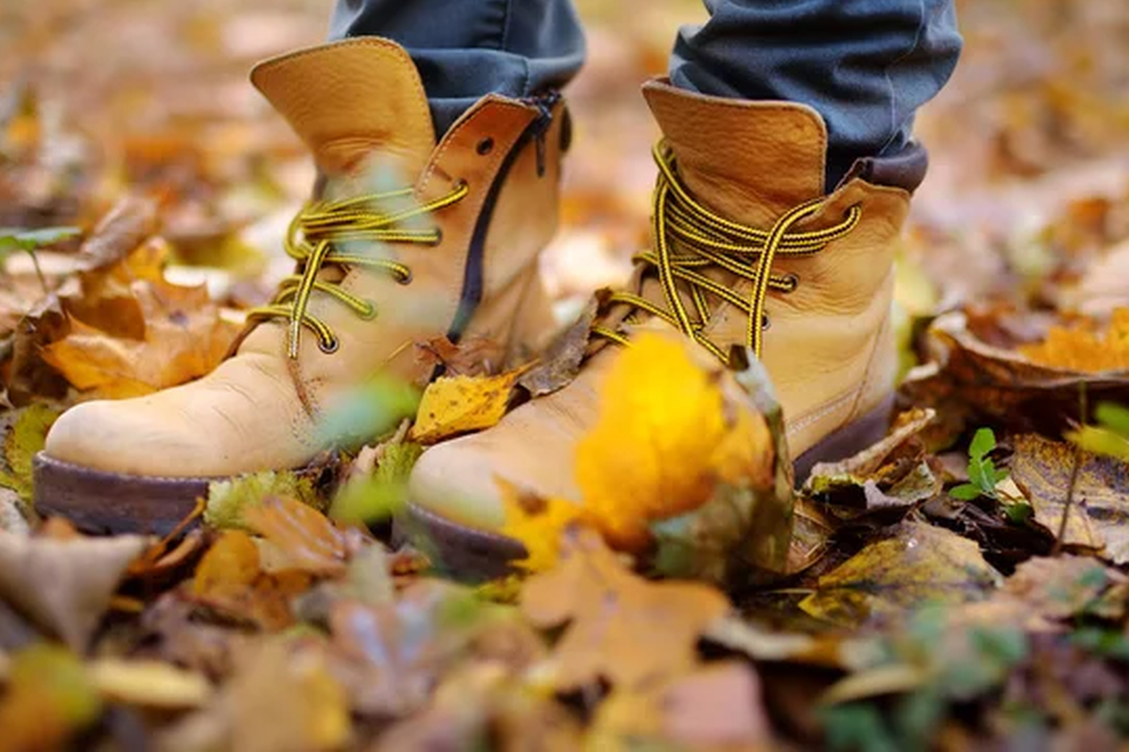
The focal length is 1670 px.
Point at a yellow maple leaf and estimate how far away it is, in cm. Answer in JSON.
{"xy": [667, 440], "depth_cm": 72.0}
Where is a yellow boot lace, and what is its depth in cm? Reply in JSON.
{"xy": [719, 250], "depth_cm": 87.6}
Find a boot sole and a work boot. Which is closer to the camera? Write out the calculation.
Boot sole: at (505, 551), depth ≈ 76.1 cm
Work boot: at (340, 294), depth ≈ 90.3 cm
Depths: 76.1 < 90.3
Closer: boot sole
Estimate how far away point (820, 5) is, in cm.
82.0
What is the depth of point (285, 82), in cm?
90.6
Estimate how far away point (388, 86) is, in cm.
89.9
